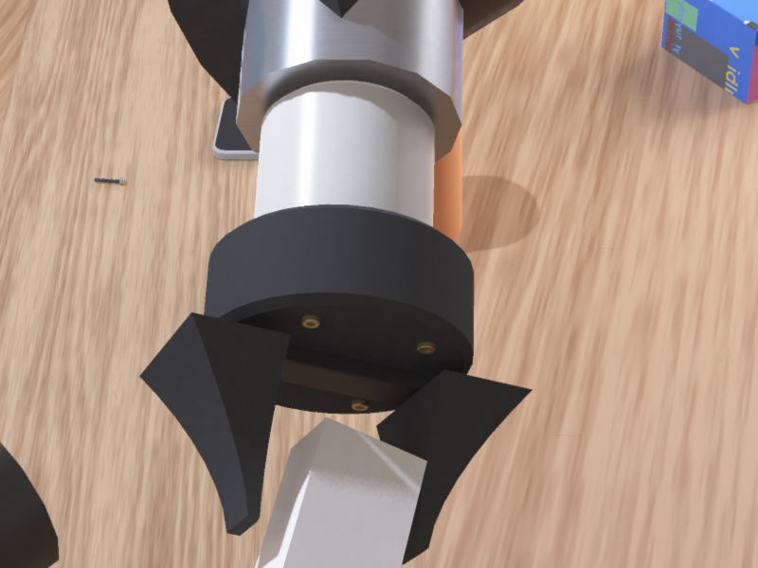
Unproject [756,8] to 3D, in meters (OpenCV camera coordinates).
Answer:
(0.272, -0.199, 1.181)

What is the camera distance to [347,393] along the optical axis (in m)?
0.46

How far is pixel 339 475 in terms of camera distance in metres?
0.43

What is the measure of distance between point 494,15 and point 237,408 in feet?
0.60

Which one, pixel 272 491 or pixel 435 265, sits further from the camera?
pixel 272 491

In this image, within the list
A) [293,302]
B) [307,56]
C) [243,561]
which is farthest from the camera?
[243,561]

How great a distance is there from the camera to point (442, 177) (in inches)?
41.31

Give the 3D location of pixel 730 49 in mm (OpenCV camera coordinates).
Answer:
(255, -170, 1193)

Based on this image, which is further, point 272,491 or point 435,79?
point 272,491

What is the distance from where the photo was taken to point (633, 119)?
1194mm

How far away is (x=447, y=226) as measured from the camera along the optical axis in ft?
3.54

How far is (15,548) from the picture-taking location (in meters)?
0.73

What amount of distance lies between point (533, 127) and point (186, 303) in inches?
11.77

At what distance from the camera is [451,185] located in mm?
1062

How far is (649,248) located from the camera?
42.75 inches

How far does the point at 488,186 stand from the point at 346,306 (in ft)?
2.37

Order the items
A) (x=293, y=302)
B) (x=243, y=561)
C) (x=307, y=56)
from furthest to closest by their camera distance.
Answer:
1. (x=243, y=561)
2. (x=307, y=56)
3. (x=293, y=302)

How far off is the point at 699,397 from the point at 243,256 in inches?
23.26

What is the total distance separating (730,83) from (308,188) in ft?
2.65

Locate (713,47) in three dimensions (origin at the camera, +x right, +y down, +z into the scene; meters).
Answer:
(0.246, -0.174, 1.208)

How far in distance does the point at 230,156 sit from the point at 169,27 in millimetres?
188

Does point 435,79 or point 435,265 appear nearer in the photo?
point 435,265

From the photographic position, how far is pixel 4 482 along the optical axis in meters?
0.73
